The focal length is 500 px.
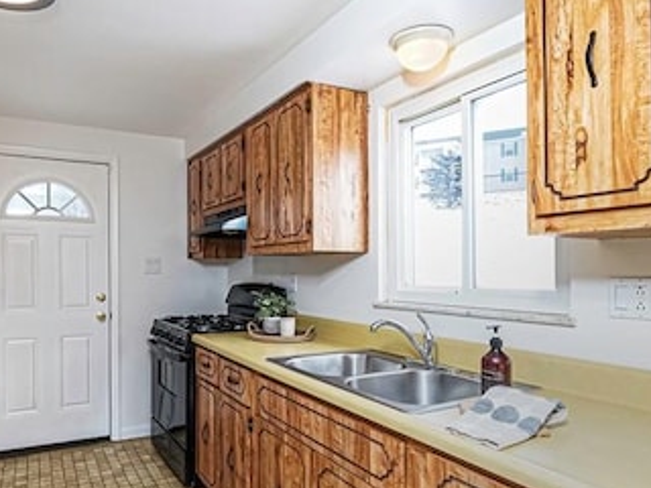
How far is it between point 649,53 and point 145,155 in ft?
10.9

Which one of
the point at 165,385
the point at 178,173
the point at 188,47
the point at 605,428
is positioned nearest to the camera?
the point at 605,428

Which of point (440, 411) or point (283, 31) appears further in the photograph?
point (283, 31)

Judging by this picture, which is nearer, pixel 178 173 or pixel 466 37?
pixel 466 37

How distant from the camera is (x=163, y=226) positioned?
3.80 m

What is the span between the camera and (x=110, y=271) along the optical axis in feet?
11.6

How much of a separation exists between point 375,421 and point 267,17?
167cm

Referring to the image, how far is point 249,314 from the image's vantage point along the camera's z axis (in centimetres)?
328

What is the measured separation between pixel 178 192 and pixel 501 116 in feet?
8.60

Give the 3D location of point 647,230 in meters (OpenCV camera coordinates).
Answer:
(0.80, -0.02, 1.37)

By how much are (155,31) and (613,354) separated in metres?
2.13

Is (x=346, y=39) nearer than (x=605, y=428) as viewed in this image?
No

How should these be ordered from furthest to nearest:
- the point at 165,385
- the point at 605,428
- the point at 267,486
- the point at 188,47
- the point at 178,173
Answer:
the point at 178,173 → the point at 165,385 → the point at 188,47 → the point at 267,486 → the point at 605,428

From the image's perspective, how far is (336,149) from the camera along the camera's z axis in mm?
2467

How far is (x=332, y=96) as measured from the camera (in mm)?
2460

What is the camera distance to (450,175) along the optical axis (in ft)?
7.42

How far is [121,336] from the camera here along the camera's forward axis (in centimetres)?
354

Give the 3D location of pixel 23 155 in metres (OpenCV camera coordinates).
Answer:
(-2.13, -0.61, 3.28)

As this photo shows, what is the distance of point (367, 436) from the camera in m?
1.41

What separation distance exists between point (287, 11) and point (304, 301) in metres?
1.61

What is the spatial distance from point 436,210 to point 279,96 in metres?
0.97

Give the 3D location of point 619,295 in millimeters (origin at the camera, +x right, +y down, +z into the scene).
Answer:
(836, 161, 1547)

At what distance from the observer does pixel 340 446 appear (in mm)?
1521
